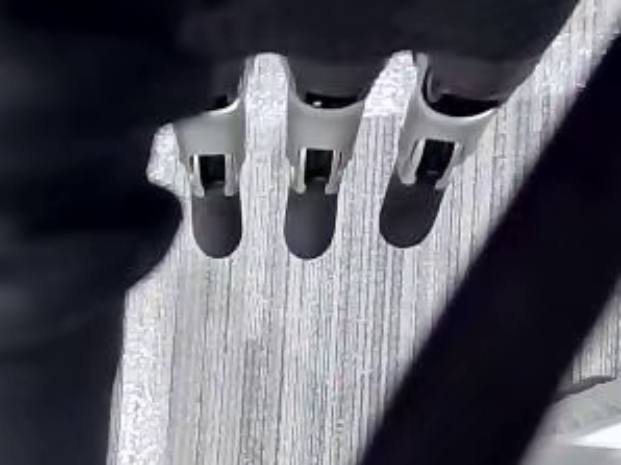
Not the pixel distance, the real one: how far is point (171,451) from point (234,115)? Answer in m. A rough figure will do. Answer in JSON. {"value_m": 0.53}
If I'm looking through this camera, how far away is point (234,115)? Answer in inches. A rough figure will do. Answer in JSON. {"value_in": 7}
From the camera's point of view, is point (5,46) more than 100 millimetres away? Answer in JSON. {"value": false}
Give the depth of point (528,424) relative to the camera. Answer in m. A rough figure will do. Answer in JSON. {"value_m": 0.12}
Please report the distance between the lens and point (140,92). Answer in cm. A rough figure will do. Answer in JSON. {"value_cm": 7}
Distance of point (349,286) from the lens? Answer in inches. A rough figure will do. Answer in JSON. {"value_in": 25}
